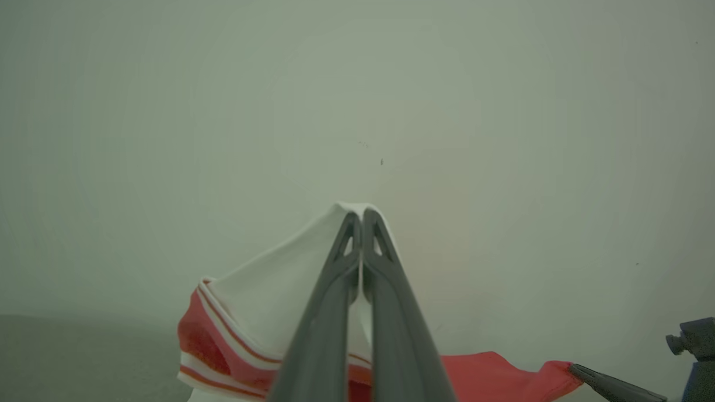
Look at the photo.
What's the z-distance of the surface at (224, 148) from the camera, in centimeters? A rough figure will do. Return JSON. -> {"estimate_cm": 34}
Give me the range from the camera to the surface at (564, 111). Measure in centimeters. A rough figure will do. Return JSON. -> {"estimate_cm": 39}
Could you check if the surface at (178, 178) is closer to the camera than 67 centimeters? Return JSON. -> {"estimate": true}
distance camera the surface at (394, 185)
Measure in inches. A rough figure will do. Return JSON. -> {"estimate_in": 15}
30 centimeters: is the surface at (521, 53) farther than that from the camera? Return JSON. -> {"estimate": true}
